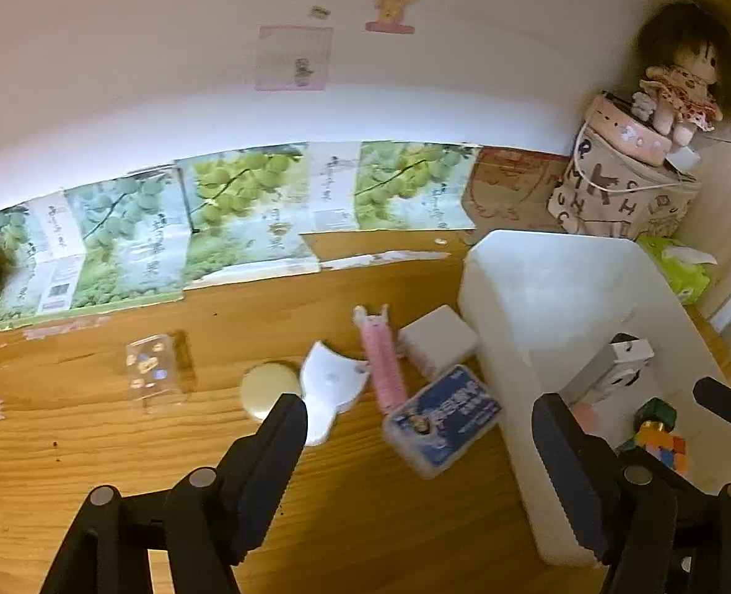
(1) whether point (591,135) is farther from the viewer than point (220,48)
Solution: Yes.
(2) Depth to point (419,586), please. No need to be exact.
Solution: The range from the camera to point (419,586) is 217 millimetres.
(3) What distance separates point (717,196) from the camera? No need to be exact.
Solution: The camera is separated from point (717,196) by 378 millimetres.
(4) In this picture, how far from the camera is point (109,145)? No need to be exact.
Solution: From where the picture was taken, point (109,145) is about 318 millimetres away.
